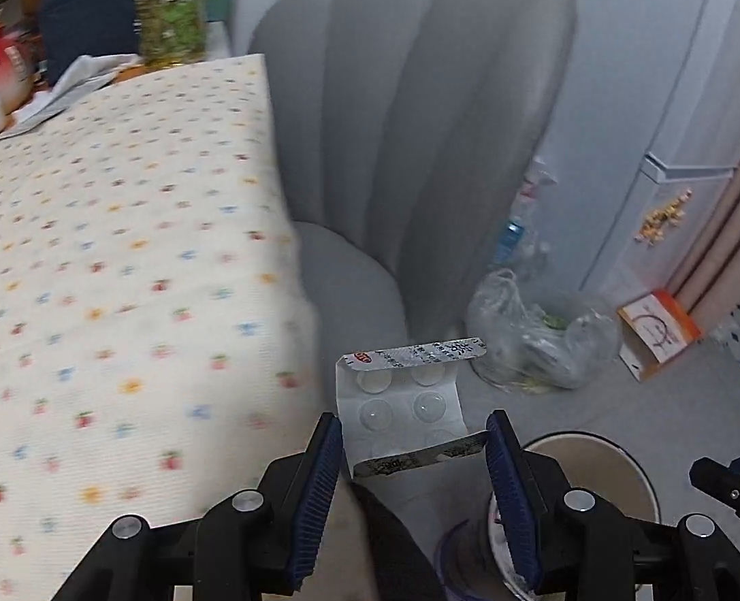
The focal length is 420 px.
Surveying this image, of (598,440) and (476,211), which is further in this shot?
(598,440)

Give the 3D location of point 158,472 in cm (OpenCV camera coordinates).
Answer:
(-7.6, 5.9, 12.6)

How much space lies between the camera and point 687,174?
693mm

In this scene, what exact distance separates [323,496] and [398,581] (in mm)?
384

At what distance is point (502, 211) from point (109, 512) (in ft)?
1.25

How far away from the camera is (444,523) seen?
0.78 m

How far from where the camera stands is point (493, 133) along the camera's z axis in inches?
14.25

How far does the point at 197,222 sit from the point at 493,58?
33.5 cm

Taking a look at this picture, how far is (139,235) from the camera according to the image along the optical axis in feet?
0.68

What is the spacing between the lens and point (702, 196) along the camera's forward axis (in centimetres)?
79.6

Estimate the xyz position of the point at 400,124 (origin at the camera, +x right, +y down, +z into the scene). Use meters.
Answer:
(0.036, -0.230, 0.512)

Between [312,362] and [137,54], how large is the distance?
0.54 metres

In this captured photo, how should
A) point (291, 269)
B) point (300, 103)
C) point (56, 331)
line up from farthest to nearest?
1. point (300, 103)
2. point (291, 269)
3. point (56, 331)

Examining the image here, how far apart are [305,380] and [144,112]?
1.027 ft

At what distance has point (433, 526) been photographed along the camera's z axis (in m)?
0.78

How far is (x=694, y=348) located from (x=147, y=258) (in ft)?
4.91

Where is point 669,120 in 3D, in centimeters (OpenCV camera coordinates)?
(56.5, -36.0, 60.0)

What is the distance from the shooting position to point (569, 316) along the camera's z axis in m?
0.88

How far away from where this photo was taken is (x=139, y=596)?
0.161 ft

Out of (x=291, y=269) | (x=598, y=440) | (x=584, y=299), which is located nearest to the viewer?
(x=291, y=269)

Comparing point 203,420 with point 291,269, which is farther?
point 291,269

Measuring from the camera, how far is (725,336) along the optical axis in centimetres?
112.8
